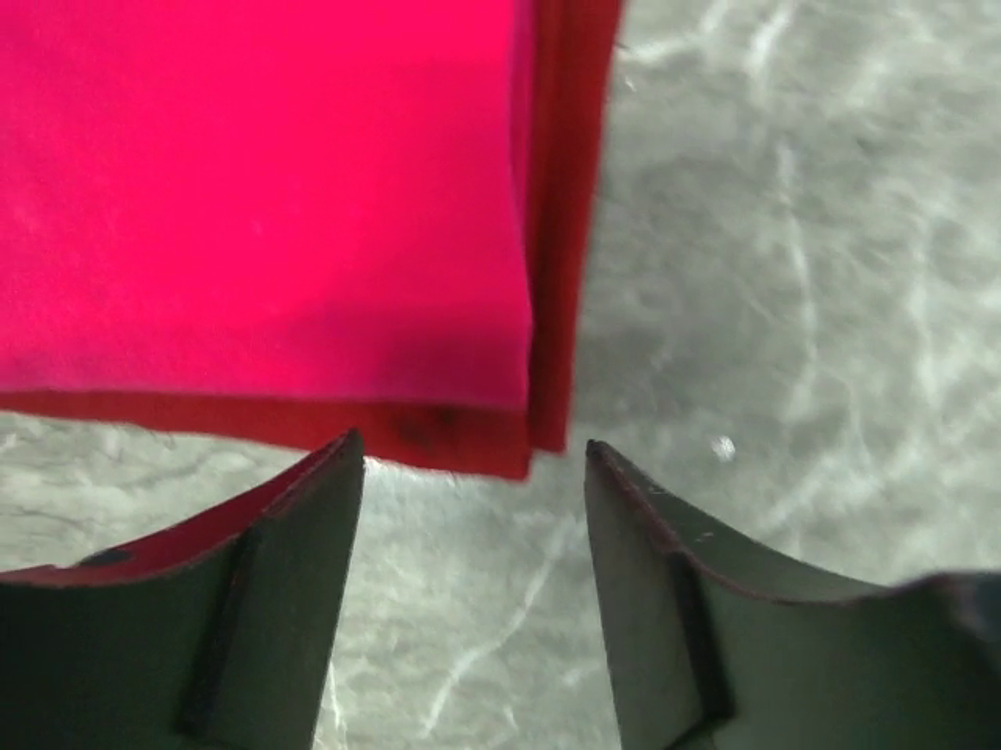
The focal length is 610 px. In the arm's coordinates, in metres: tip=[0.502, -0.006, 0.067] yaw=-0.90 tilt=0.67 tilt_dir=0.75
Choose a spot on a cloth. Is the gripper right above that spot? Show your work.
Cloth: at (446, 436)
Spot straight below the gripper: (485, 417)
Gap right in the picture ~ -0.012 m
Gap up in the picture ~ -0.007 m
Picture right, in the arm's axes = (cos(yaw), sin(yaw)) = (cos(-0.90), sin(-0.90)) = (0.622, -0.783)
Picture up, in the arm's axes = (-sin(yaw), cos(yaw)) = (0.783, 0.622)
Move = gap right * picture right + gap up * picture up = -0.012 * (0.622, -0.783) + (-0.007) * (0.783, 0.622) = (-0.013, 0.005) m
New position = tip + move = (0.502, -0.006) + (-0.013, 0.005) = (0.489, -0.001) m
Distance to move = sqrt((-0.013)**2 + 0.005**2) = 0.014 m
Lined up (within 0.02 m)? 0.014 < 0.02, so yes
